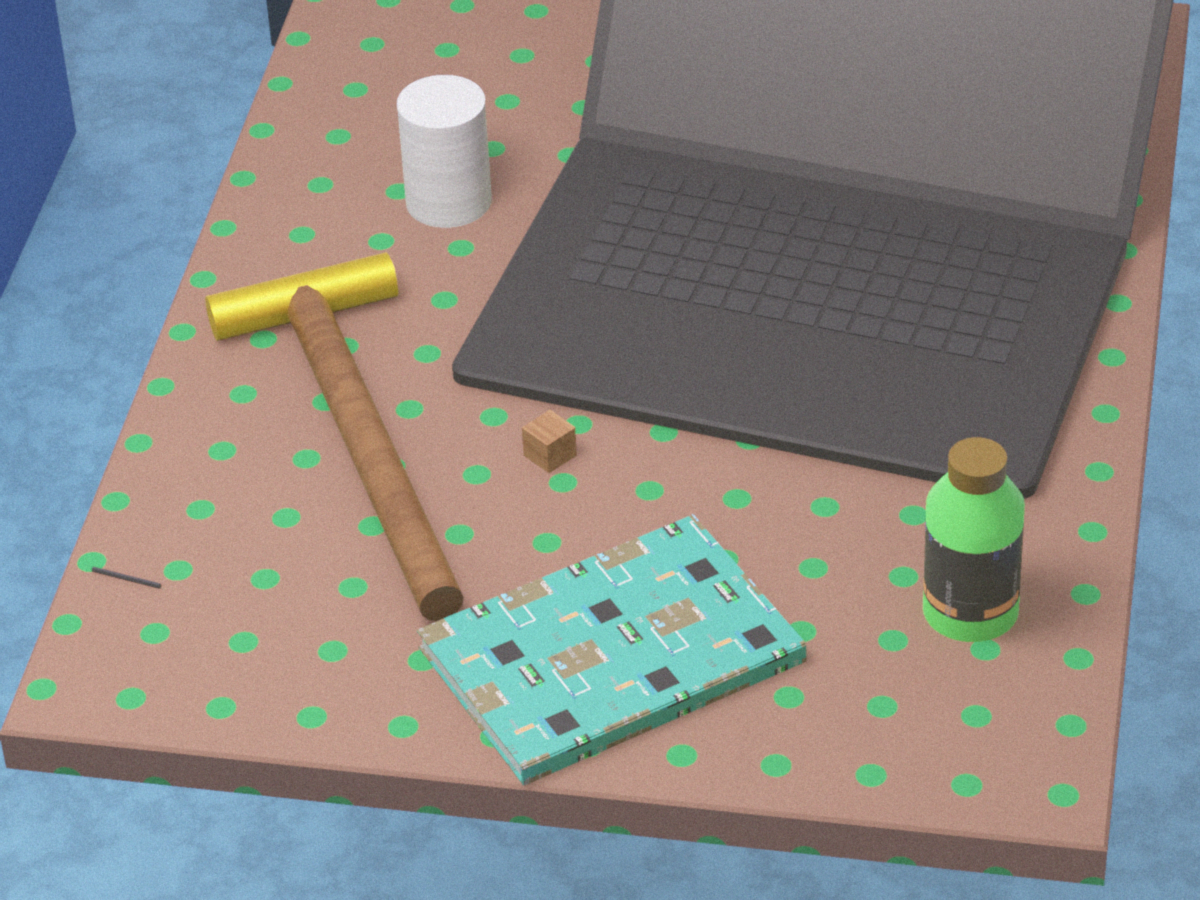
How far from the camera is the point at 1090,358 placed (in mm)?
2140

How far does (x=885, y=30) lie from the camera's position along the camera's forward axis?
87.76 inches

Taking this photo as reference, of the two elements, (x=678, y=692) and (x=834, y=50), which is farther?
(x=834, y=50)

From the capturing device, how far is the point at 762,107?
7.403 ft

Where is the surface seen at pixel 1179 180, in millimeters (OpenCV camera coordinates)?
(522, -243, 3353)

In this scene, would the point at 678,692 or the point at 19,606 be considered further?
the point at 19,606

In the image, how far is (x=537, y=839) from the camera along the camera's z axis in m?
2.791

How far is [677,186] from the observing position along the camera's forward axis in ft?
7.384

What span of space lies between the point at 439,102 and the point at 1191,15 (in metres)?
1.490

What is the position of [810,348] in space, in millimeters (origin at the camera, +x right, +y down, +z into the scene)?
(121, -58, 2137)

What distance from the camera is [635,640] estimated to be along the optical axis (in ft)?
6.445

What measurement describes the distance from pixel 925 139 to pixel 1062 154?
0.273 feet

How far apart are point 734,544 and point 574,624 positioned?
0.114 metres

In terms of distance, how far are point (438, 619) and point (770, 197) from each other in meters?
0.392

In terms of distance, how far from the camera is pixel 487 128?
2.322m

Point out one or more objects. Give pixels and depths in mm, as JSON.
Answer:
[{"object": "block", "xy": [549, 441], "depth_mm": 2071}]

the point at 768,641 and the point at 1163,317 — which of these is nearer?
the point at 768,641

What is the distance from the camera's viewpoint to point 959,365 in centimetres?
212.1
